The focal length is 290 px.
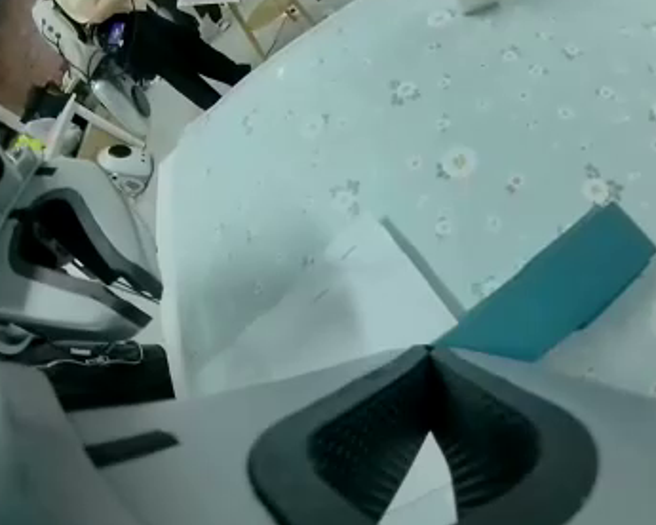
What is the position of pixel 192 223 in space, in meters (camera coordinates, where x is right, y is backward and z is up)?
(-0.137, -0.296, 0.035)

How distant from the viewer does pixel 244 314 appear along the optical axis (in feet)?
0.766

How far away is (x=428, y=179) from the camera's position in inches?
6.42

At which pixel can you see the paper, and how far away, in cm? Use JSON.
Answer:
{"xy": [373, 297], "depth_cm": 17.4}

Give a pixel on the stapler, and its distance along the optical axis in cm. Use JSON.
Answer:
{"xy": [552, 286], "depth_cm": 8.5}

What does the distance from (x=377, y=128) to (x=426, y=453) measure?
0.694 ft

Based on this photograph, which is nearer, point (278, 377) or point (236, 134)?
point (278, 377)

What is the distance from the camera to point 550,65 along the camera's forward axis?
121mm

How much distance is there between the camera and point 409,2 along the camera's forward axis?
0.198 meters

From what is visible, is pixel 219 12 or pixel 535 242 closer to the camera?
pixel 535 242

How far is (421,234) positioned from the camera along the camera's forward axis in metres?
0.161

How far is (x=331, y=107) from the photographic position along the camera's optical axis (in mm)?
220

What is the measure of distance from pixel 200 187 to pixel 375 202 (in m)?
0.207

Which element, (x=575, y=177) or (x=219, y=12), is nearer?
(x=575, y=177)

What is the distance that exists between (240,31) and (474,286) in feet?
9.531

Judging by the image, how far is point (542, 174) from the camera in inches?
4.85

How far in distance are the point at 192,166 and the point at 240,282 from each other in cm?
16.8

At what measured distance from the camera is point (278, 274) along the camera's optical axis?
219mm

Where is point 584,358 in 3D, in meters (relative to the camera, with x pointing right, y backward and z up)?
(0.120, -0.104, -0.055)
